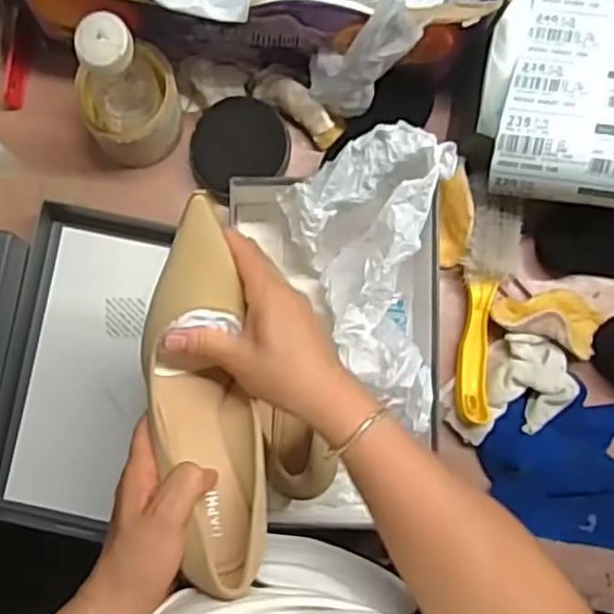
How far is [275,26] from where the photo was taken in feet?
1.982

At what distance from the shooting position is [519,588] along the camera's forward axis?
0.373 meters

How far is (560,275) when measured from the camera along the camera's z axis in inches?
27.80

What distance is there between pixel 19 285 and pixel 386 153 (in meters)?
0.342

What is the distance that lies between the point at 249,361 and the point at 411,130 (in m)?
0.237

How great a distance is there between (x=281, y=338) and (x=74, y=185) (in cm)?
34.3

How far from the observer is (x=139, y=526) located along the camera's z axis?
38.3 centimetres

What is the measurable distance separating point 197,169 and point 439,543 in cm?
41.3

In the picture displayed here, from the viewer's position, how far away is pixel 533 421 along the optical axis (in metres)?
0.643

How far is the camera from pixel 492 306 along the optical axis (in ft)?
2.204

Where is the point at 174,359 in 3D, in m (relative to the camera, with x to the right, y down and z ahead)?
(-0.091, 0.036, 0.449)

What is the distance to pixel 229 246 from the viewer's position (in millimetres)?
461

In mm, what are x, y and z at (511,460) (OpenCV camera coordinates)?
(182, 143, 641)

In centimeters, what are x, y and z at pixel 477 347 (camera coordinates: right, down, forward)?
(15.4, 4.1, 66.4)

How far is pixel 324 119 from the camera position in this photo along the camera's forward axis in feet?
2.163

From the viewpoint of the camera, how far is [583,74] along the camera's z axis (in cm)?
59.9
